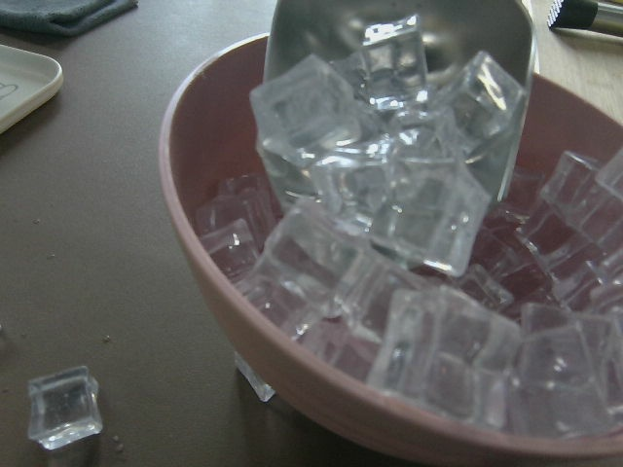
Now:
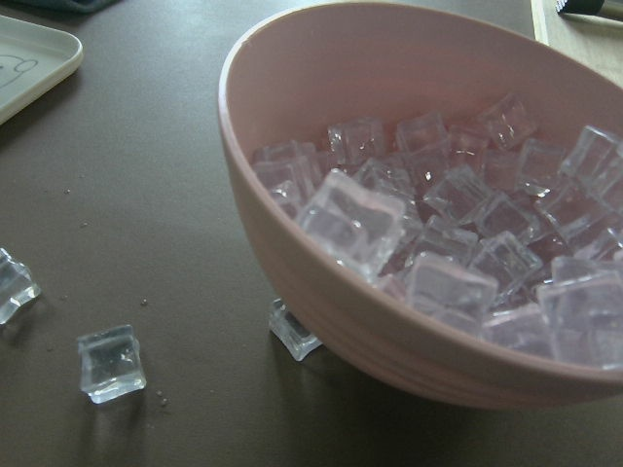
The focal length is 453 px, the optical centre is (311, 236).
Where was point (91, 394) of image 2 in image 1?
[43, 440]
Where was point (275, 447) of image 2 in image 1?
out of view
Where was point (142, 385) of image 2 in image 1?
[97, 430]
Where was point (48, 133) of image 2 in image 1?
[22, 160]
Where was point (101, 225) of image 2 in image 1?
[69, 256]
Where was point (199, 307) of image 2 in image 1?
[163, 344]
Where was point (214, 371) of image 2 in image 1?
[175, 413]
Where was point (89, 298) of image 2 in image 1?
[50, 334]
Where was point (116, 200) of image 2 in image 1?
[86, 230]
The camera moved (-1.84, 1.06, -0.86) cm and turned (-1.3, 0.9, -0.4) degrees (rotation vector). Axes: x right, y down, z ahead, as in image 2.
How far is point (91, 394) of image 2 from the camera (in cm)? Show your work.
In image 1: (43, 440)
Lens distortion: small
Without the rotation = (43, 440) rotated by (1.3, -0.9, 0.4) degrees = (35, 428)
Shift in x = 35 - 91 = -56 px
Pixels from centre = 35 - 311 = -276 px
Depth = (focal length × move right - pixels from centre × move ahead) / shift = (453 × (-1.84) - (-276) × (-0.86)) / (-56) = (-833.52 - 237.36) / (-56) = -1070.88 / (-56) = 19.1 cm
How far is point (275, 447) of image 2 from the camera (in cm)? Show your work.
In image 1: out of view, so can't triangulate
Estimated depth ≈ 18.4 cm
